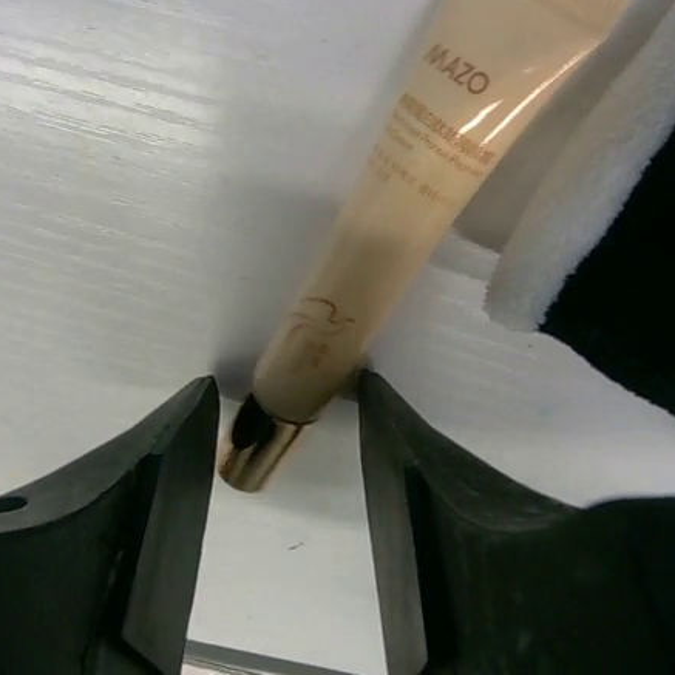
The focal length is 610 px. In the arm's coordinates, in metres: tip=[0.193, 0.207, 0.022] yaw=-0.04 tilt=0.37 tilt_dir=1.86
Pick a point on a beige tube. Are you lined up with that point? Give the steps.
Beige tube: pixel (519, 19)
Going straight down, the gripper lands at: (287, 387)
Offset right in the picture ≈ 0.043 m
Offset up in the picture ≈ 0.082 m
Picture right, in the arm's axes = (cos(yaw), sin(yaw)) = (cos(-0.04), sin(-0.04)) = (0.999, -0.040)
Picture up, in the arm's axes = (-sin(yaw), cos(yaw)) = (0.040, 0.999)
Move = offset right × picture right + offset up × picture up = 0.043 × (0.999, -0.040) + 0.082 × (0.040, 0.999) = (0.046, 0.080) m
Goal = tip + move = (0.193, 0.207) + (0.046, 0.080) = (0.239, 0.287) m
Length of the move = √(0.046² + 0.080²) = 0.092 m
Lined up (within 0.02 m)? 0.092 ≥ 0.02, so no
